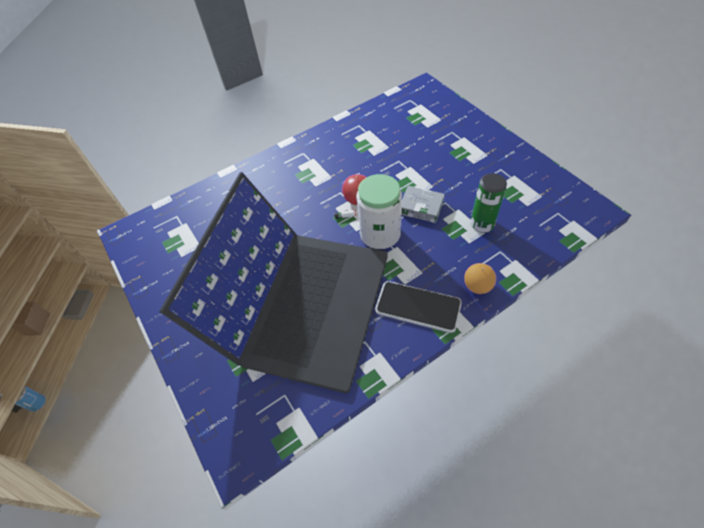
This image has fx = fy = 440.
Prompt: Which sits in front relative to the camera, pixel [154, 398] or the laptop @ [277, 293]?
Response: The laptop @ [277, 293]

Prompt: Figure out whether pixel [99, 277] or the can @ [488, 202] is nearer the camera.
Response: The can @ [488, 202]

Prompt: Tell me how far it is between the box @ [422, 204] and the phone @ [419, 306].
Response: Approximately 25.5 centimetres

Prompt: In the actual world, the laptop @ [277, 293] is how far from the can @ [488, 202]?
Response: Approximately 46.7 centimetres

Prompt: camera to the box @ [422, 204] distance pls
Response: Approximately 99.5 centimetres

